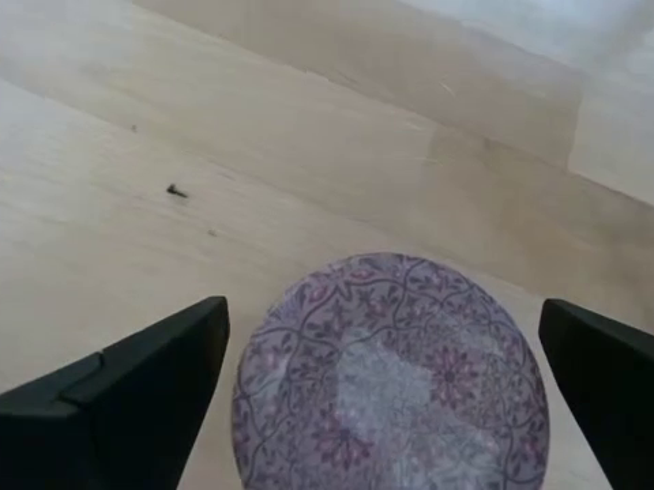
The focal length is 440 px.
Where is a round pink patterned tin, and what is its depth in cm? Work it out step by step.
Location: (391, 368)
Endpoints: (237, 371), (538, 371)
Span in the image = 538 - 237 = 301 px
Real span ~ 6.0 cm
Depth = focal length * real span / span in the image = 440 * 6.0 / 301 = 8.8 cm
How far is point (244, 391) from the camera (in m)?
0.08
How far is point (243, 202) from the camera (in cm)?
13.9
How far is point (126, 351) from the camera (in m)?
0.07
